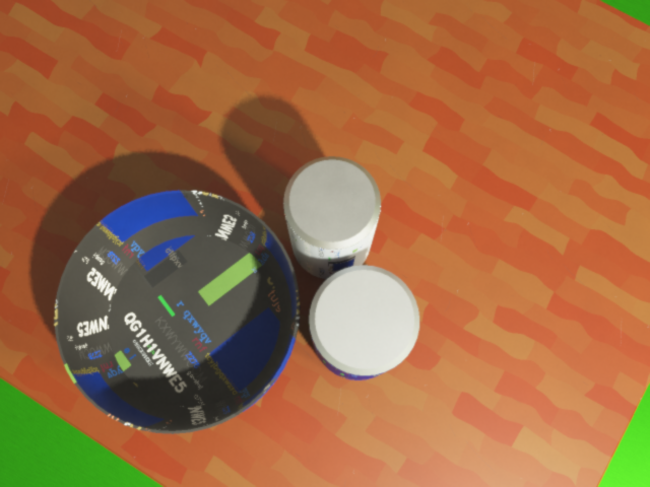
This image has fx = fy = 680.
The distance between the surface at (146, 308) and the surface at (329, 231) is 0.19 m.
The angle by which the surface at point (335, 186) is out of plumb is 90 degrees.
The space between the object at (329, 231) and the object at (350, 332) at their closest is 0.01 m.
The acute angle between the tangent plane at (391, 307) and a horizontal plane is 0 degrees.
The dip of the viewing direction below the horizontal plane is 77 degrees.
